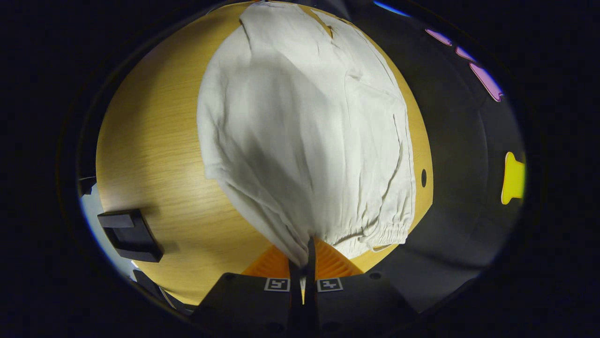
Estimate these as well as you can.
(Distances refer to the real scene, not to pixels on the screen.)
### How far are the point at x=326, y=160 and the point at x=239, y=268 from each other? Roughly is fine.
7 in.

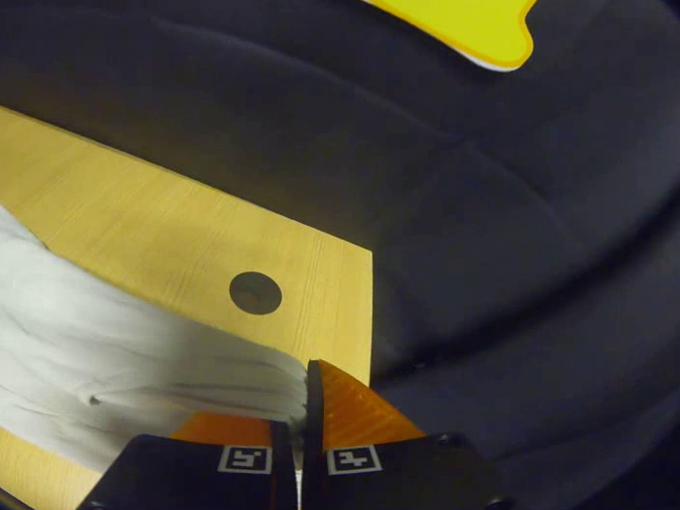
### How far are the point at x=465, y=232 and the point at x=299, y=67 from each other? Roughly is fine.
10 in.

